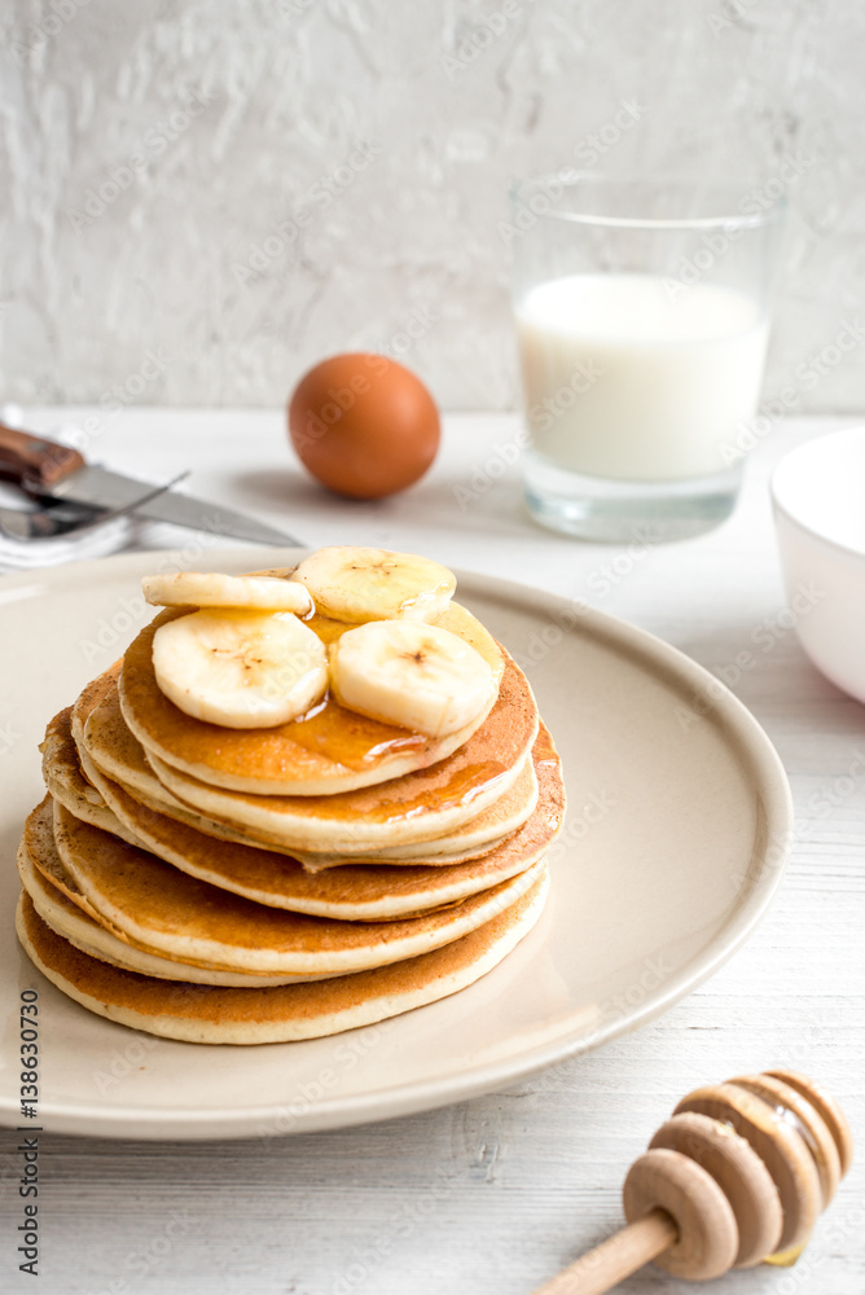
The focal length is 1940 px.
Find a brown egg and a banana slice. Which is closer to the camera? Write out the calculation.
Brown egg: pixel (364, 425), depth ~ 56.7 cm
Banana slice: pixel (240, 667), depth ~ 35.6 cm
Compare the depths: 35.6 < 56.7
Answer: banana slice
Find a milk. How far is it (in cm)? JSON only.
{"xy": [639, 373], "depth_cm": 53.3}
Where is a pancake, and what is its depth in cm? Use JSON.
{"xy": [276, 1000], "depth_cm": 34.7}
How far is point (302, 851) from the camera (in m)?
0.347
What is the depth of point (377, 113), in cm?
61.4
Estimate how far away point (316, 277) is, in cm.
64.4
